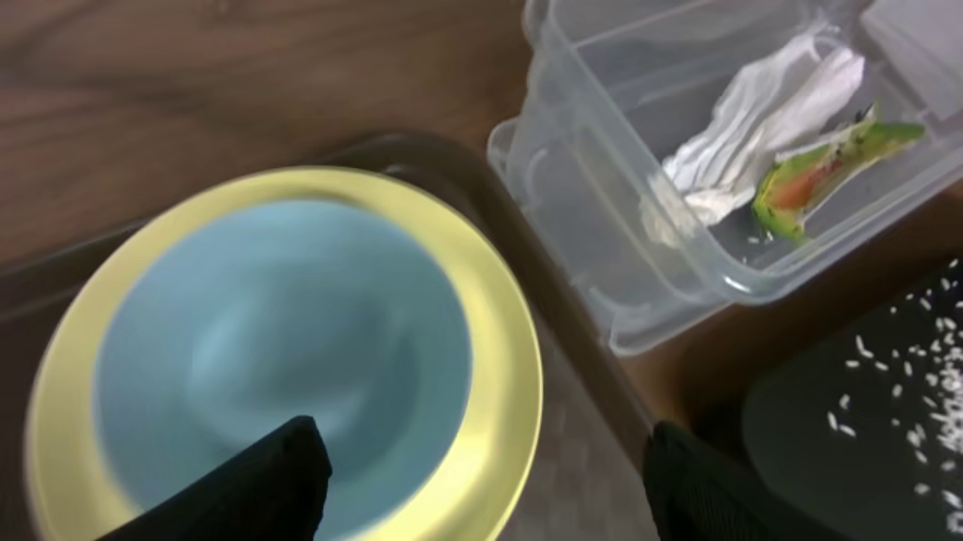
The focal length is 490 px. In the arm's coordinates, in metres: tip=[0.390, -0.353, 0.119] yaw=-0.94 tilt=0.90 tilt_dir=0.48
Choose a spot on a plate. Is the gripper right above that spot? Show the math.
Plate: at (459, 505)
Where the gripper would land: (437, 464)
Gap right in the picture ~ 0.012 m
Gap up in the picture ~ -0.014 m
Picture right, in the arm's axes = (cos(yaw), sin(yaw)) = (cos(-0.94), sin(-0.94)) = (0.590, -0.808)
Picture up, in the arm's axes = (-sin(yaw), cos(yaw)) = (0.808, 0.590)
Move = gap right * picture right + gap up * picture up = 0.012 * (0.590, -0.808) + (-0.014) * (0.808, 0.590) = (-0.004, -0.018) m
Goal = tip + move = (0.390, -0.353) + (-0.004, -0.018) = (0.386, -0.371) m
Distance to move = sqrt((-0.004)**2 + (-0.018)**2) = 0.018 m
Lined up (within 0.02 m)? 0.018 < 0.02, so yes
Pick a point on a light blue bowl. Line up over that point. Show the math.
Light blue bowl: at (292, 316)
Where the gripper would land: (437, 464)
Gap right in the picture ~ -0.062 m
Gap up in the picture ~ 0.059 m
Picture right, in the arm's axes = (cos(yaw), sin(yaw)) = (cos(-0.94), sin(-0.94)) = (0.590, -0.808)
Picture up, in the arm's axes = (-sin(yaw), cos(yaw)) = (0.808, 0.590)
Move = gap right * picture right + gap up * picture up = -0.062 * (0.590, -0.808) + 0.059 * (0.808, 0.590) = (0.011, 0.085) m
Goal = tip + move = (0.390, -0.353) + (0.011, 0.085) = (0.401, -0.268) m
Distance to move = sqrt(0.011**2 + 0.085**2) = 0.086 m
Lined up before moving (within 0.02 m)? 0.086 >= 0.02, so no
